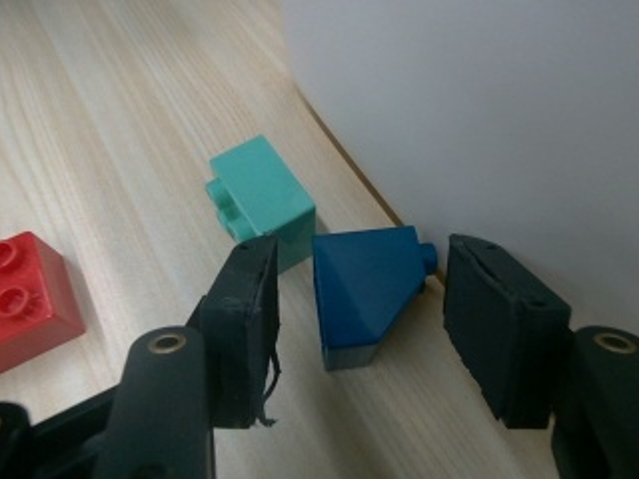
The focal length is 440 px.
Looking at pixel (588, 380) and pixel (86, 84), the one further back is pixel (86, 84).
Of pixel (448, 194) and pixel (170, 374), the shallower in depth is pixel (170, 374).
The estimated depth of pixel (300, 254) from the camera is 143 millimetres.
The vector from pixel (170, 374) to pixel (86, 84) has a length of 171 millimetres.
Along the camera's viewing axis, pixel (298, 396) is 129 millimetres out.
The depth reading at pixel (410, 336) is 137 millimetres.
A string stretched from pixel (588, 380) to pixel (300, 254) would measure 95 millimetres.
